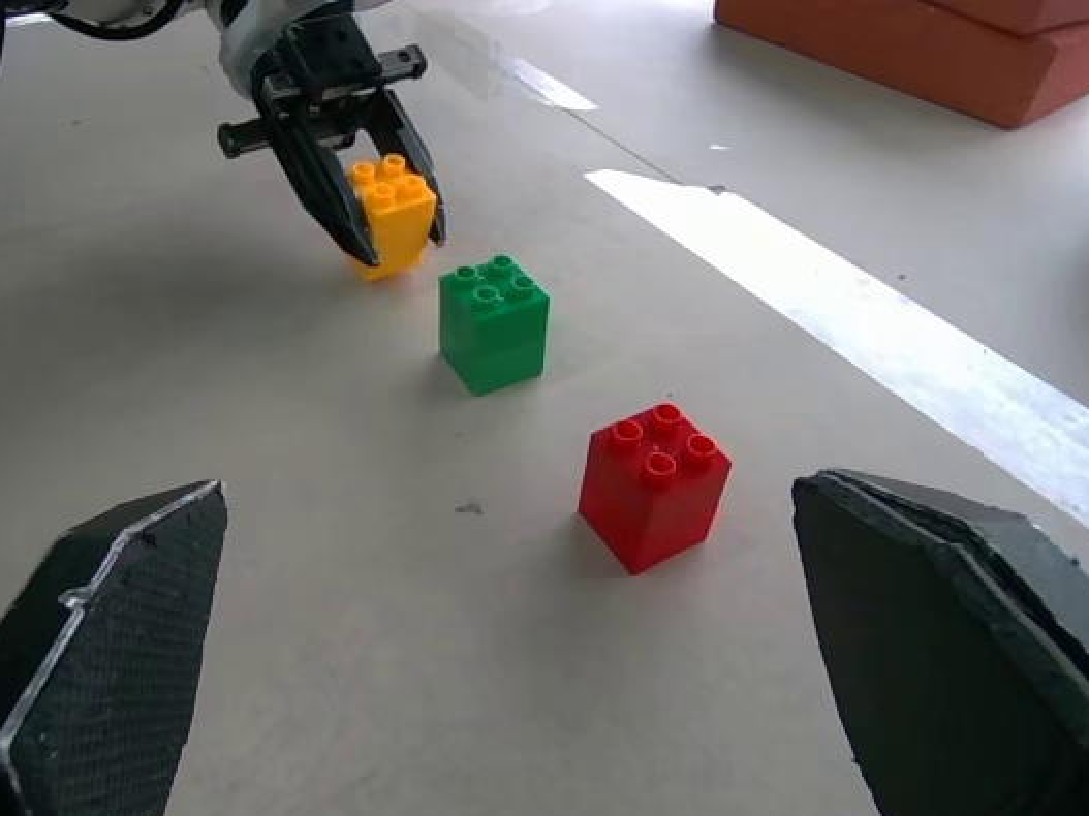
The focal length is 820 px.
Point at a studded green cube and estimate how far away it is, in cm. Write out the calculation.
Location: (492, 304)
Endpoints: (494, 257), (494, 389)
Apparent span = 389 - 257 = 132 px
True span: about 4.9 cm
Depth = focal length * true span / apparent span = 820 * 4.9 / 132 = 30.4 cm
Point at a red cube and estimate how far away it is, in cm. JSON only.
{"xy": [654, 476], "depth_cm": 22.9}
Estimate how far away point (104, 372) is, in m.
0.311
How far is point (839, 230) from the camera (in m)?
0.395
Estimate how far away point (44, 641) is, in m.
0.063
